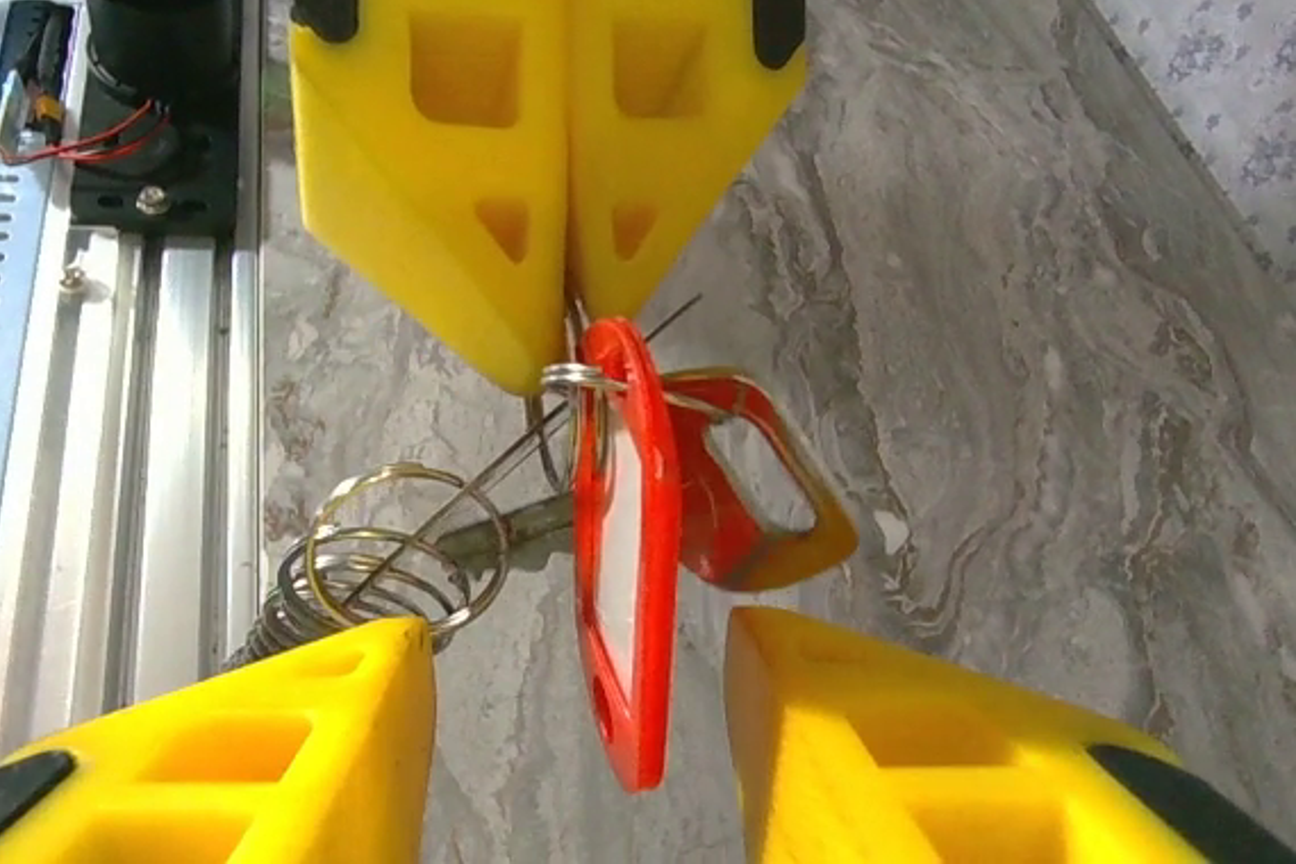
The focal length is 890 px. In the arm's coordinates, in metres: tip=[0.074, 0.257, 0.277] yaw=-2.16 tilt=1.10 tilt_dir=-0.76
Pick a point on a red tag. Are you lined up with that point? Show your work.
Red tag: pixel (626, 483)
Where the gripper would land if it went straight down: (581, 655)
Error right in the picture ≈ -0.003 m
Error up in the picture ≈ 0.009 m
Picture right, in the arm's axes = (cos(yaw), sin(yaw)) = (cos(-2.16), sin(-2.16)) = (-0.556, -0.831)
Picture up, in the arm's axes = (-sin(yaw), cos(yaw)) = (0.831, -0.556)
Move = error right × picture right + error up × picture up = -0.003 × (-0.556, -0.831) + 0.009 × (0.831, -0.556) = (0.009, -0.003) m
Goal = tip + move = (0.074, 0.257) + (0.009, -0.003) = (0.083, 0.254) m
Distance to move = √(0.009² + (-0.003)²) = 0.009 m
Lined up (within 0.02 m)? 0.009 < 0.02, so yes
